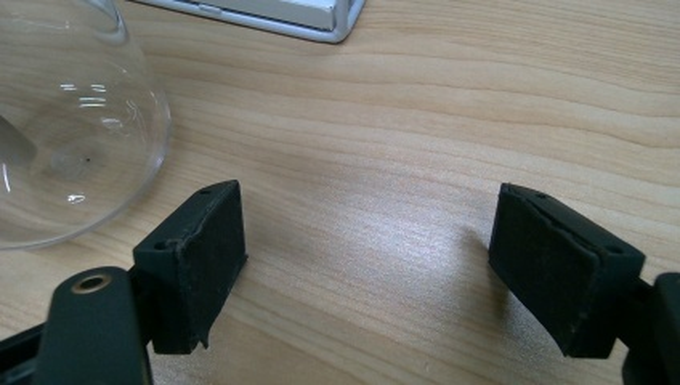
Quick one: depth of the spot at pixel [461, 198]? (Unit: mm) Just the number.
113
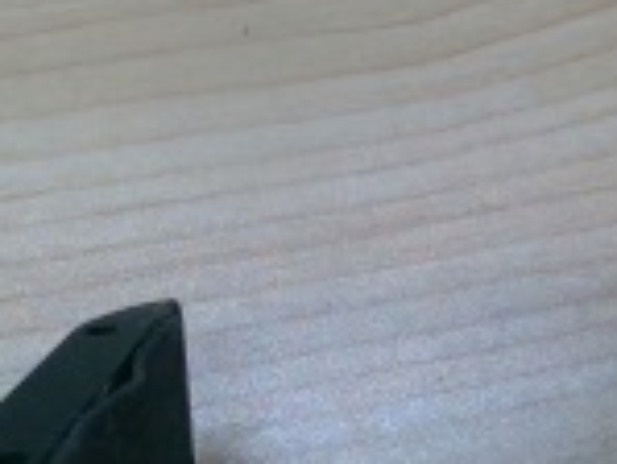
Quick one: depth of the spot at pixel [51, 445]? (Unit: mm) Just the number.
65
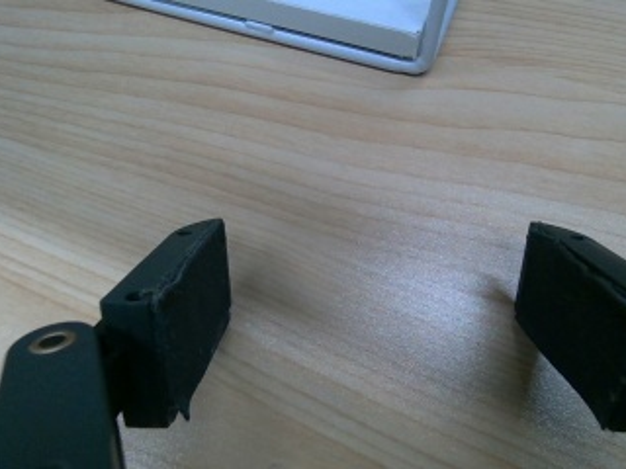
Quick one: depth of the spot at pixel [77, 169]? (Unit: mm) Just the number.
129
